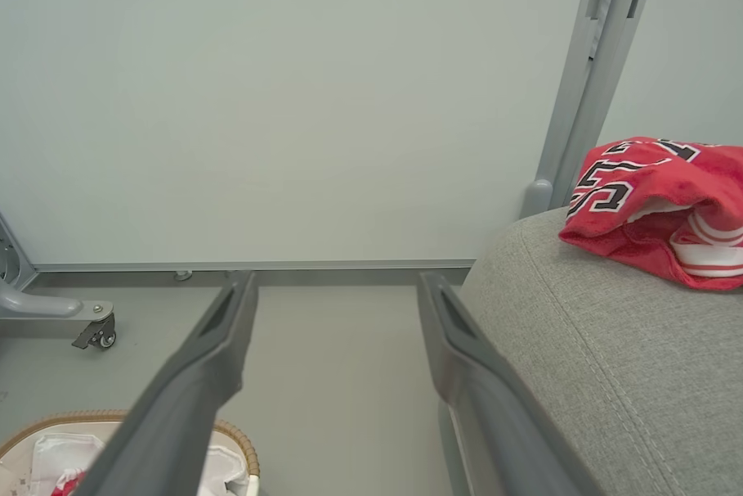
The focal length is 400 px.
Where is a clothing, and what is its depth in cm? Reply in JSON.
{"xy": [720, 215], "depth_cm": 23.0}
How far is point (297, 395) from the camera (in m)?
0.614
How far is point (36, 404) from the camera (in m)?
0.629
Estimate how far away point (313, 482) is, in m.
0.510
